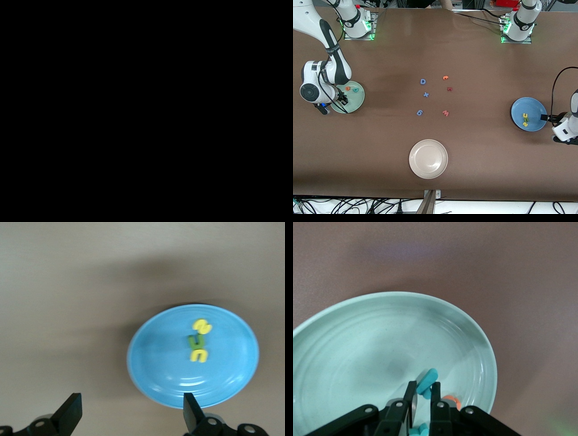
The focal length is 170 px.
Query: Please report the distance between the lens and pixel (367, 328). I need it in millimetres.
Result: It's roughly 142 millimetres from the lens.
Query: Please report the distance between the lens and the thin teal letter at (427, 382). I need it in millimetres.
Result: It's roughly 148 millimetres from the lens.
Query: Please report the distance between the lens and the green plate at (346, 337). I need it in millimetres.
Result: It's roughly 138 millimetres from the lens.
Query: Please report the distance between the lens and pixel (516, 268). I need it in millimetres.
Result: It's roughly 177 millimetres from the lens.
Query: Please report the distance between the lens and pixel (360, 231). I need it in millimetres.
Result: It's roughly 127 millimetres from the lens.
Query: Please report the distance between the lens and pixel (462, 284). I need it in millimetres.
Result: It's roughly 163 millimetres from the lens.
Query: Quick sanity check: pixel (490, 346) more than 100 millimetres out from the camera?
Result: Yep
